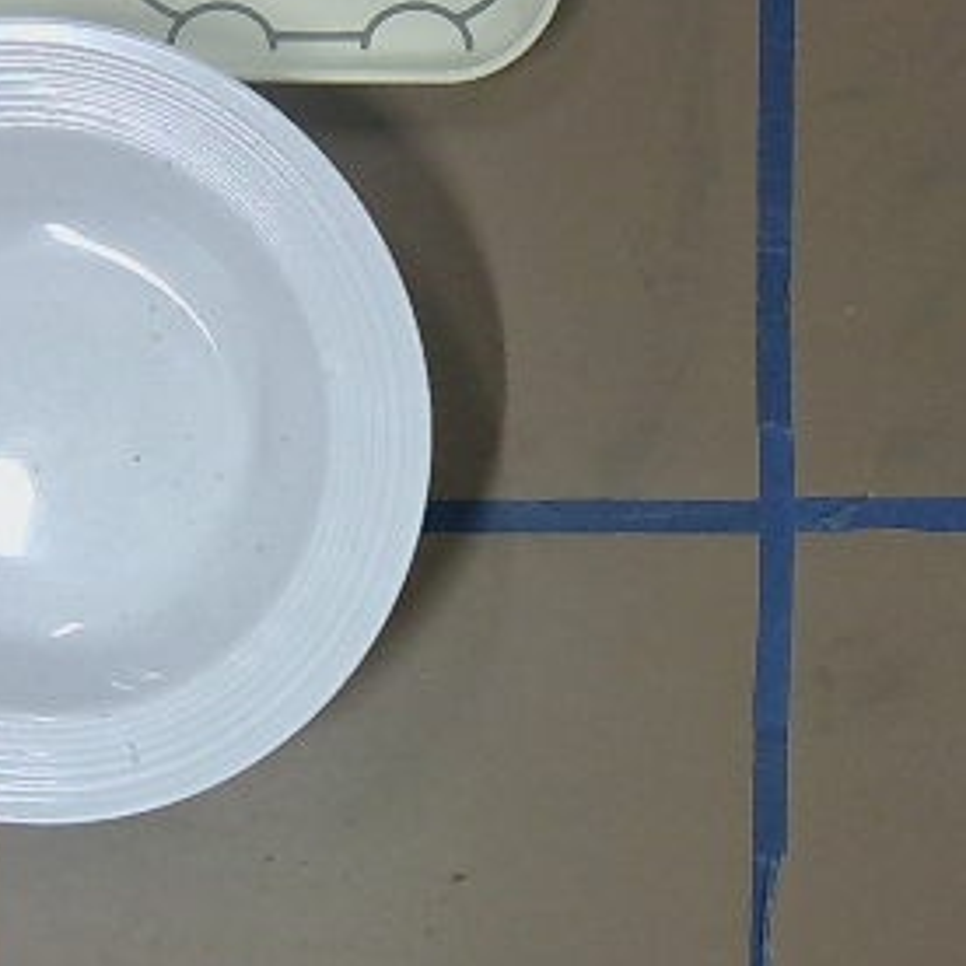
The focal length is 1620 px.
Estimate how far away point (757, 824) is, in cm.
48.3
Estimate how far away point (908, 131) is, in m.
0.460
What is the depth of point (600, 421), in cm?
47.2
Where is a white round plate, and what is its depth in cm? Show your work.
Location: (33, 418)
Edge pixels: (31, 22), (31, 820)
Span in the image = 820 − 22 = 798 px
Real span ≈ 22.1 cm
Depth = focal length × real span ÷ span in the image = 1620 × 22.1 ÷ 798 = 44.9 cm
